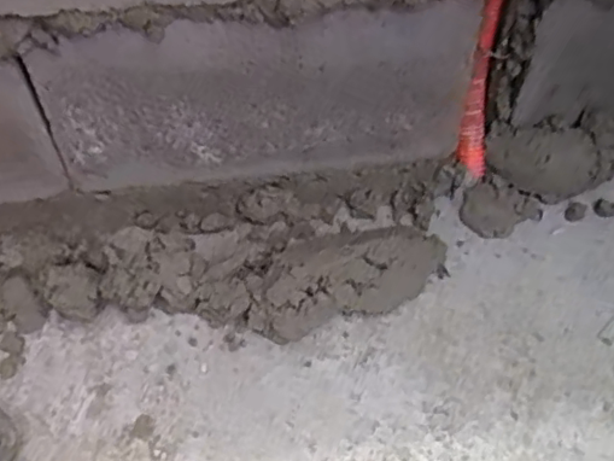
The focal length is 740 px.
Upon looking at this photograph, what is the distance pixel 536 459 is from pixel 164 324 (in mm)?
360

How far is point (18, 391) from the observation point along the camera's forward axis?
26.36 inches

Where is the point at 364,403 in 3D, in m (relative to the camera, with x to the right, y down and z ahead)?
(0.052, 0.156, 0.657)

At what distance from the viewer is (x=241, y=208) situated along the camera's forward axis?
763 mm

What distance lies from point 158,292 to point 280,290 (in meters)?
0.123

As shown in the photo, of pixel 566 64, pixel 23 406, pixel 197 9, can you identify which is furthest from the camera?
pixel 566 64

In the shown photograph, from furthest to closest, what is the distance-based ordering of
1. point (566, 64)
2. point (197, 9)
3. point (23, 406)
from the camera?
point (566, 64), point (23, 406), point (197, 9)

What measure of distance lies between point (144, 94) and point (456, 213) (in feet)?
1.103

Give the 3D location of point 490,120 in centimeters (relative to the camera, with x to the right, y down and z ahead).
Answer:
(19.1, -11.5, 76.8)

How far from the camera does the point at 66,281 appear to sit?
66.7cm

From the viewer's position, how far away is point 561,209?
0.781 m

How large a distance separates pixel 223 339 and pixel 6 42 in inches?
12.46

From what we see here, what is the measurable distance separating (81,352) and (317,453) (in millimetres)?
242

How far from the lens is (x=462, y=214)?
2.512 feet

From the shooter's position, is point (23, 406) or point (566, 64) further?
point (566, 64)

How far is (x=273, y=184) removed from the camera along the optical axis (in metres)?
0.763

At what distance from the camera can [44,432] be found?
0.642m

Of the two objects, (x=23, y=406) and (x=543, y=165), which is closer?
(x=23, y=406)

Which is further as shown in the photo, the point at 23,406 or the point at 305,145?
the point at 305,145

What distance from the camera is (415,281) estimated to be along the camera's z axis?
0.717m

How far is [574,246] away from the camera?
2.482ft

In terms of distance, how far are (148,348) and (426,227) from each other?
30.4 centimetres

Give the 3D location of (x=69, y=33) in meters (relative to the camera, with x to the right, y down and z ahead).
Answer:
(-0.191, -0.159, 0.597)
